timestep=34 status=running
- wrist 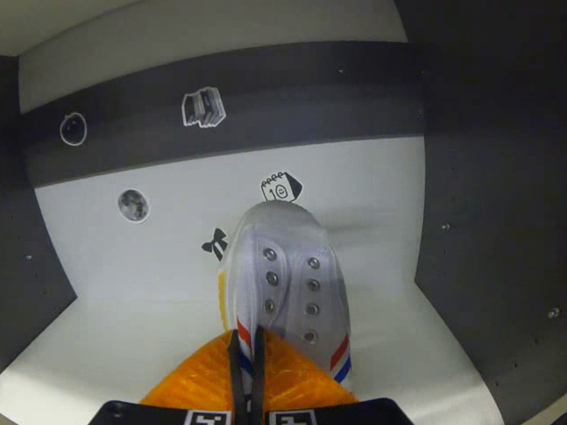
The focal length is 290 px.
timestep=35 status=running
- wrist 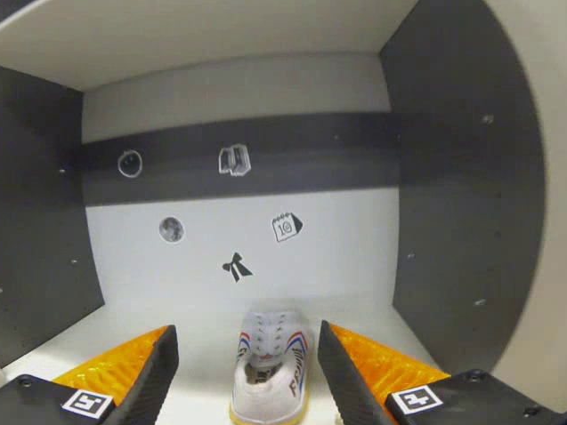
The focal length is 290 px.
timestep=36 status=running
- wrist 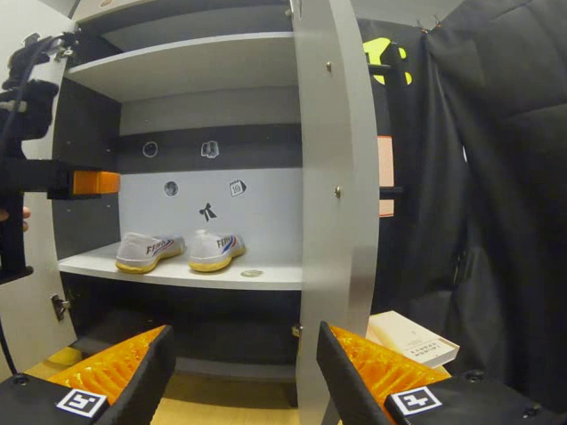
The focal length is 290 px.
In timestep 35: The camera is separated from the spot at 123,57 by 28.0 cm.
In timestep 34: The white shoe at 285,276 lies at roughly 15.5 cm from the camera.
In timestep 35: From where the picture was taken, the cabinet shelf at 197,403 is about 21.0 cm away.
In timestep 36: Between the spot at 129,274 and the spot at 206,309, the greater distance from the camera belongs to the spot at 206,309.
